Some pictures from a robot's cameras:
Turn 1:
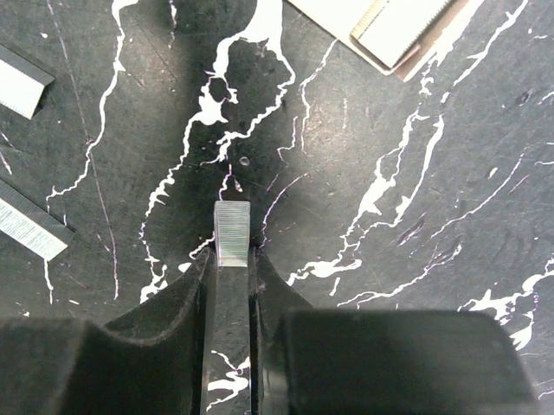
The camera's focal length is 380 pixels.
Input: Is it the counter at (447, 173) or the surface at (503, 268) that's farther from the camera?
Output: the surface at (503, 268)
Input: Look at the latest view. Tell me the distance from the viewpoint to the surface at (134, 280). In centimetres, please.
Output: 15.6 cm
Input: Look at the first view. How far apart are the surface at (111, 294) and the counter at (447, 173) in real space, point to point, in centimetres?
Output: 14.4 cm
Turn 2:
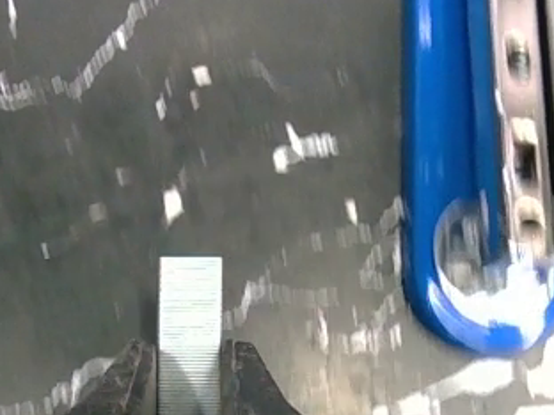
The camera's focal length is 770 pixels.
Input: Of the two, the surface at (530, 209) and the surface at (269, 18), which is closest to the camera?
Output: the surface at (530, 209)
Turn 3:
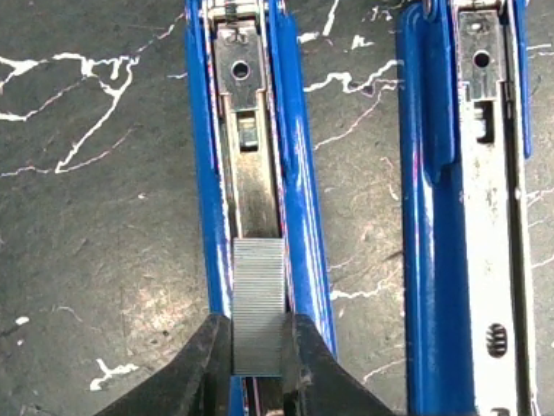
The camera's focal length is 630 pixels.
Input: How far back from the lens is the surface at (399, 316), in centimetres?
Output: 18.6 cm
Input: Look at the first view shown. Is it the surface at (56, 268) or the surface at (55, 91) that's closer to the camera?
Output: the surface at (55, 91)
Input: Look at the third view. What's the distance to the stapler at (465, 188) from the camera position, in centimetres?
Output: 15.7 cm
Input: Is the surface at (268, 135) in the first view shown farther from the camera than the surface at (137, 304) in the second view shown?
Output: nope
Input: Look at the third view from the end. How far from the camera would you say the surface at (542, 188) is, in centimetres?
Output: 14.1 cm
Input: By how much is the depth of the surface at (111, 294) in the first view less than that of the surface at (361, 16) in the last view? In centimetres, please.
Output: 2.8 cm
